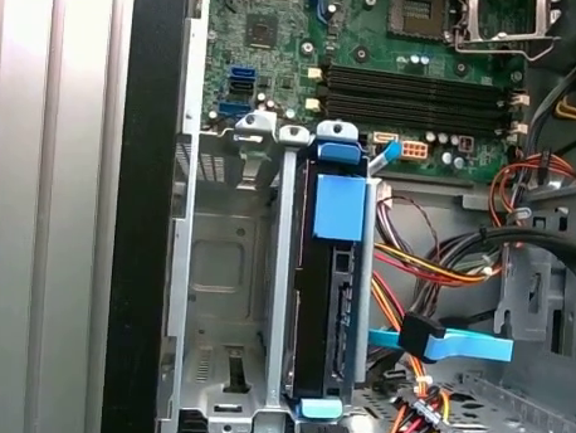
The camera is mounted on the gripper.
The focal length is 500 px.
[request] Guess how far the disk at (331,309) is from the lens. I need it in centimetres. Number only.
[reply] 20.7
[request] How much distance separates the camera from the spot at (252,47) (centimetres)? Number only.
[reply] 34.9
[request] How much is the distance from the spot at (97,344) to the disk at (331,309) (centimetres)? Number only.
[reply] 20.6
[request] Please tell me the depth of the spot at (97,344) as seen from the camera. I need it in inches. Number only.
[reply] 13.4
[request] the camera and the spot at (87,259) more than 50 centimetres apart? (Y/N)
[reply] N
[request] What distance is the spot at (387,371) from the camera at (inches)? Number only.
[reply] 11.6
